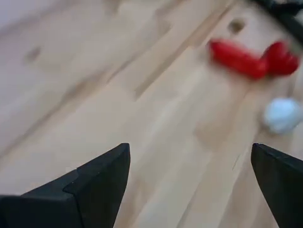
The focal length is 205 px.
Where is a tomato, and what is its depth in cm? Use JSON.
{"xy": [283, 58], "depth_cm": 36.9}
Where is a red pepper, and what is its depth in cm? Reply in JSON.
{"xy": [241, 58], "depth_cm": 35.8}
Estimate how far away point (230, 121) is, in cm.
32.5
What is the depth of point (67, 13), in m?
0.29
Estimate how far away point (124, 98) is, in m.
0.27
